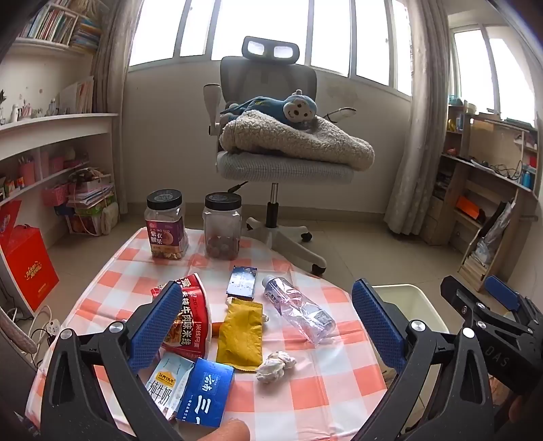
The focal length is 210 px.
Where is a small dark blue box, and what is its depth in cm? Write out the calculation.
Position in the image: (242, 277)
Edges: (229, 280), (254, 284)
Size in pixels = sqrt((254 - 229)**2 + (284 - 280)**2) = 25 px
Physical size ~ 5.6 cm
Distance = focal length * physical size / size in pixels = 210 * 5.6 / 25 = 47.0 cm
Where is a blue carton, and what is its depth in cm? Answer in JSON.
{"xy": [207, 392], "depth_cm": 19.7}
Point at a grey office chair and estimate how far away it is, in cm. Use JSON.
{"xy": [282, 163], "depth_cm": 58.9}
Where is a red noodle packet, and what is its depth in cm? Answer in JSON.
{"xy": [190, 315], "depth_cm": 27.2}
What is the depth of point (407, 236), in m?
1.391
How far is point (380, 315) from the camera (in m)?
0.077
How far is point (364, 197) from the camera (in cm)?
147.7
